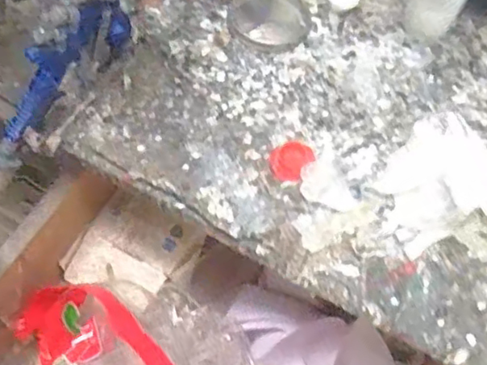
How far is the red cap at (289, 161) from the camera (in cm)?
59.5
